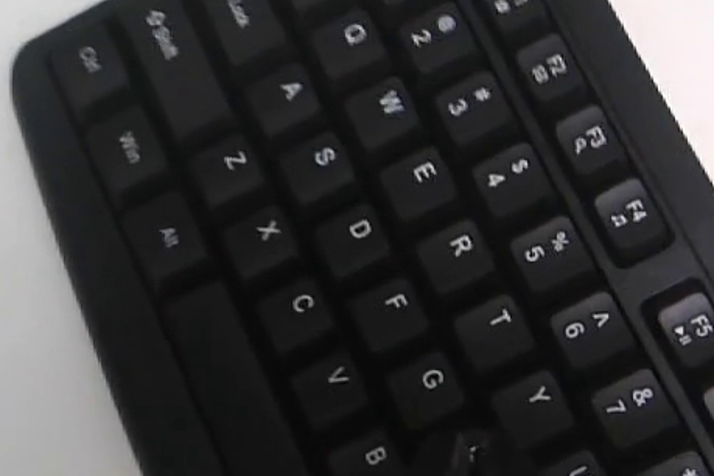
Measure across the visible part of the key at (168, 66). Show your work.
True size ≈ 1.5 cm
Opposite edges: (146, 76), (203, 51)
Size in the image = √((203 - 146)² + (76 - 51)²) = 62 px
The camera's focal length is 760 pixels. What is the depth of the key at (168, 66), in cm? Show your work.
Depth = focal length · true size / size in the image = 760 · 1.5 / 62 = 18.4 cm
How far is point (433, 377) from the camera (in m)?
0.17
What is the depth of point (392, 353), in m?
0.17
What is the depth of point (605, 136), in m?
0.17
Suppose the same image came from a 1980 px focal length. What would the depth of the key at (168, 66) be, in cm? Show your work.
Depth = focal length · true size / size in the image = 1980 · 1.5 / 62 = 47.9 cm
